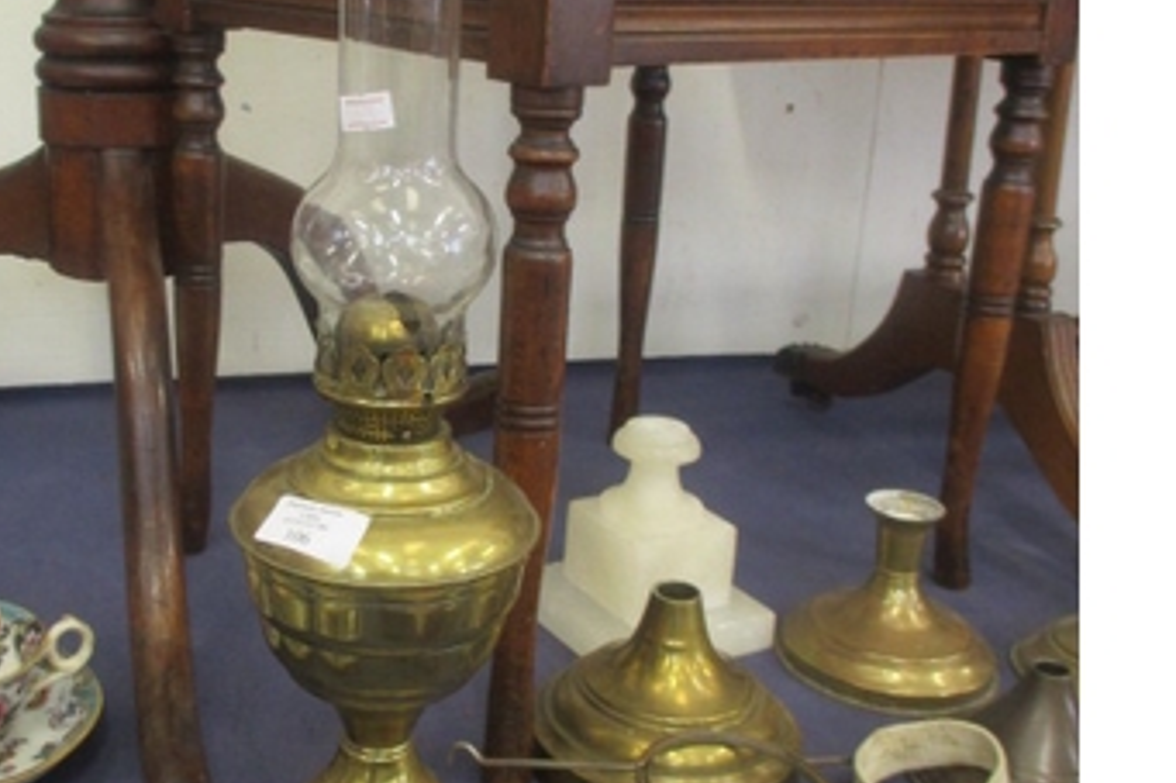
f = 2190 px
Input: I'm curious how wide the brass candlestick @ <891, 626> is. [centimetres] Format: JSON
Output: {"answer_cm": 11.0}
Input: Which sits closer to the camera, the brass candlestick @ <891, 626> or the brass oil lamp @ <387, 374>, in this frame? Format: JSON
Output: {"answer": "brass oil lamp"}
